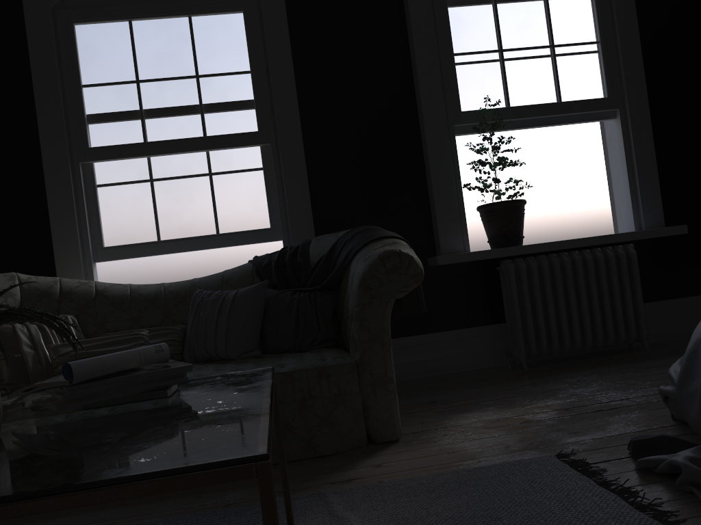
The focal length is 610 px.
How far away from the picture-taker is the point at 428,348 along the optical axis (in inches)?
185

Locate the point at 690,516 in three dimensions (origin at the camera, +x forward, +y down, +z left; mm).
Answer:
(1783, 711, -999)

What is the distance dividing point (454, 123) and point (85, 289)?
9.51ft

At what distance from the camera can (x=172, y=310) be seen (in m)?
3.82

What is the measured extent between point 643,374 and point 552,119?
2.14 m

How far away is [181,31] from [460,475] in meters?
3.72

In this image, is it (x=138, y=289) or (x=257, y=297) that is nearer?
(x=257, y=297)

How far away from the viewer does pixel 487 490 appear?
2.17 metres

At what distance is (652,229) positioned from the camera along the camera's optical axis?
15.2 feet

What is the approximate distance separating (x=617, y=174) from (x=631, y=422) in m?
2.94

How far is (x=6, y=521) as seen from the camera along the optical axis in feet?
8.34

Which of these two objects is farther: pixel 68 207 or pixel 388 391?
pixel 68 207

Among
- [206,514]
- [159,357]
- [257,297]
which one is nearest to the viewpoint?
[159,357]

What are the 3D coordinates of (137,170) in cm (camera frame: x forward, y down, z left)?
(446, -77, 157)

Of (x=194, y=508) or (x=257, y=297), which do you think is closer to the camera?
(x=194, y=508)

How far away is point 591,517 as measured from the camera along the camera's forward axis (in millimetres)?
1845

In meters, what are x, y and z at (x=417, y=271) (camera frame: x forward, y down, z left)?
(3.00, -0.01, -0.33)

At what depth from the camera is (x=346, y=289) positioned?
3.44 metres

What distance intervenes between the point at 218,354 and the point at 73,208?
174cm

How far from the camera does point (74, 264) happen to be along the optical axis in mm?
4284

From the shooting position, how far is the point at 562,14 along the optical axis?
4.82m

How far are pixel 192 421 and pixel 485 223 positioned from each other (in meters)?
3.67

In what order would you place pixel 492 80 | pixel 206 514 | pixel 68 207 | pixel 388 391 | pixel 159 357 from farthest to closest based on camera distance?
1. pixel 492 80
2. pixel 68 207
3. pixel 388 391
4. pixel 206 514
5. pixel 159 357
